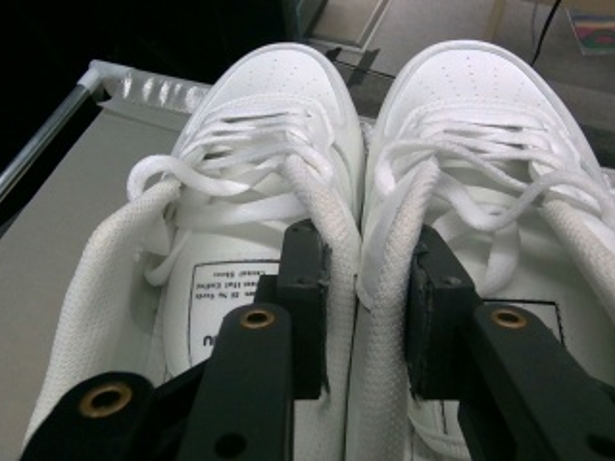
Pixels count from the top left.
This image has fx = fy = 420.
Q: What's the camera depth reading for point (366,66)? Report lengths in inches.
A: 52.4 in
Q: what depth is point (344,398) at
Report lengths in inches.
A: 3.7 in
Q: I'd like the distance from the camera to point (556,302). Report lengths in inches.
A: 4.4 in
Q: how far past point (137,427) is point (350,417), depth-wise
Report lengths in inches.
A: 1.6 in
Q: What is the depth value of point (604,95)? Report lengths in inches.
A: 42.9 in
